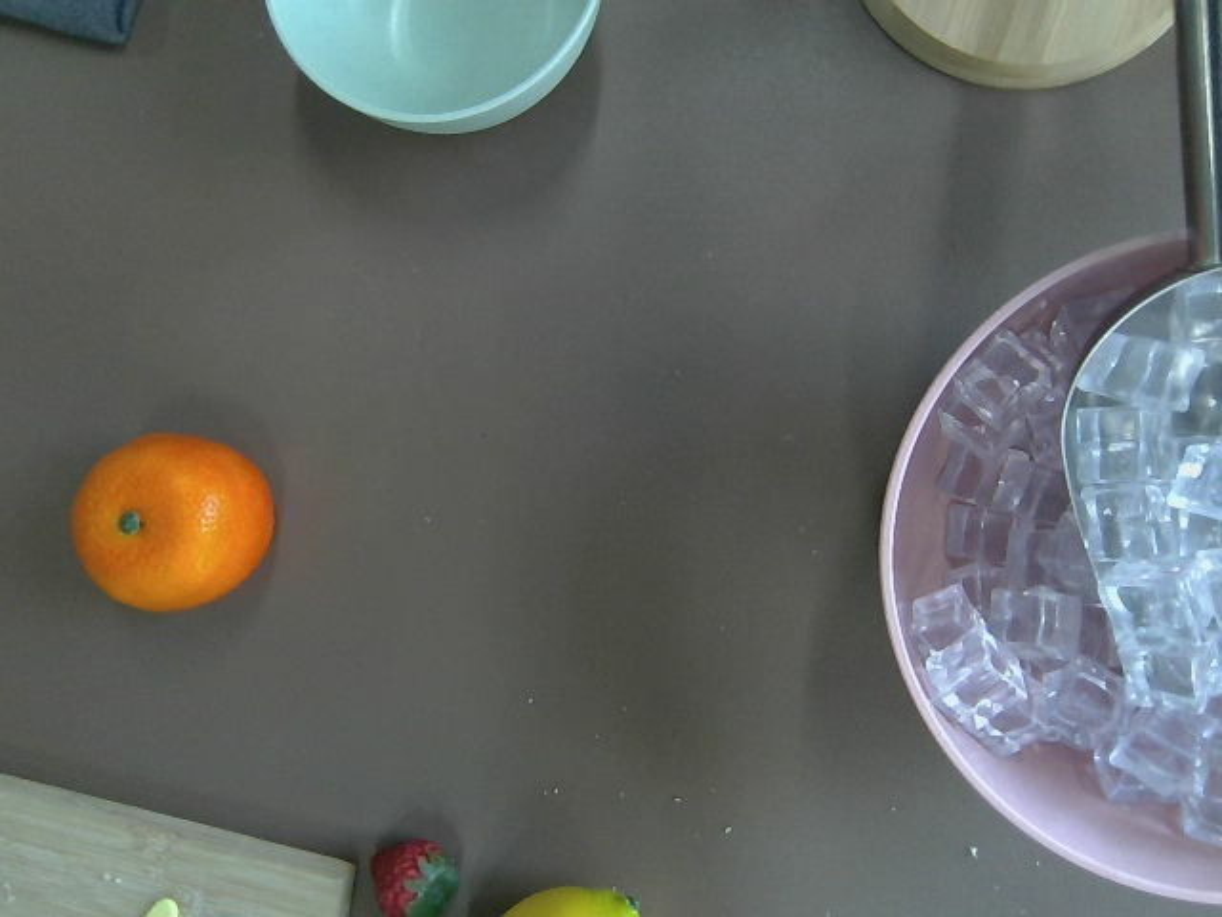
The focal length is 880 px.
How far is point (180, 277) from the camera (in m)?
0.40
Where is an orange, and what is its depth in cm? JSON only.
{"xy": [170, 524], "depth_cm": 33.9}
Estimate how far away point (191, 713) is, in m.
0.39
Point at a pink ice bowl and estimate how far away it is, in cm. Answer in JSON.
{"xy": [1068, 572], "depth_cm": 29.8}
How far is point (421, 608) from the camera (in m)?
0.38
